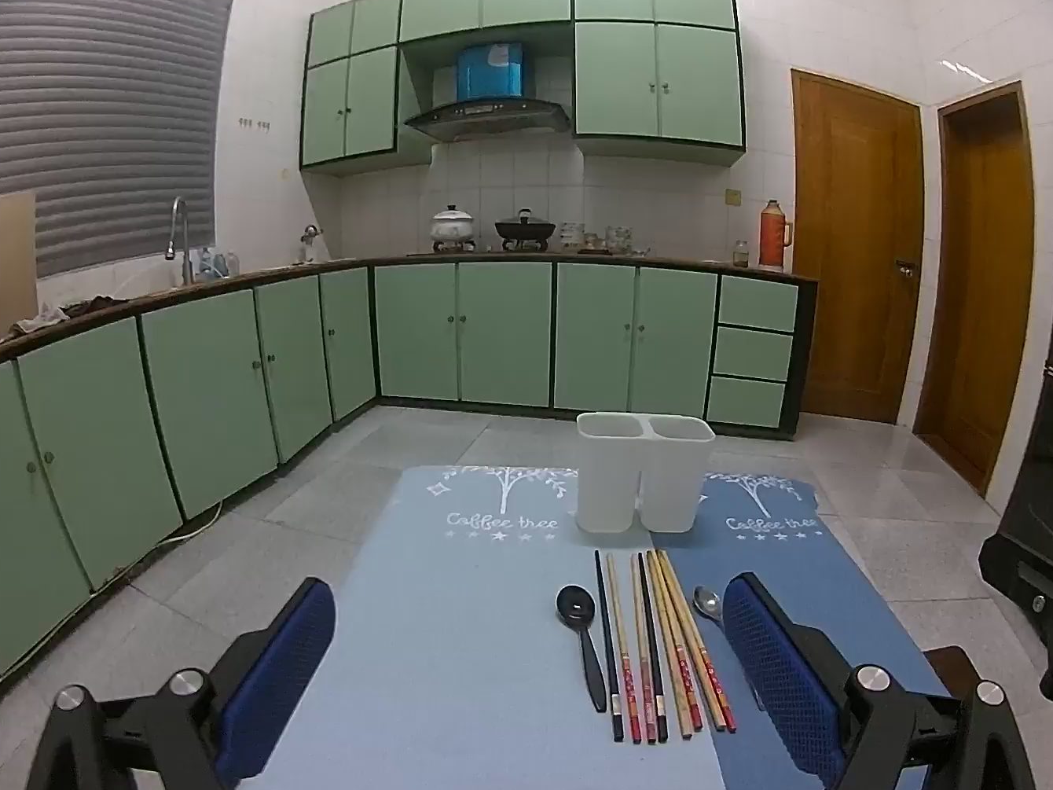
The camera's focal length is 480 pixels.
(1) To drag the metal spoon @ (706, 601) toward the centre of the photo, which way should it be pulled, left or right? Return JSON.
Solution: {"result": "left"}
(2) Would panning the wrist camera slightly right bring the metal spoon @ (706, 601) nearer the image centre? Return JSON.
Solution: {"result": "yes"}
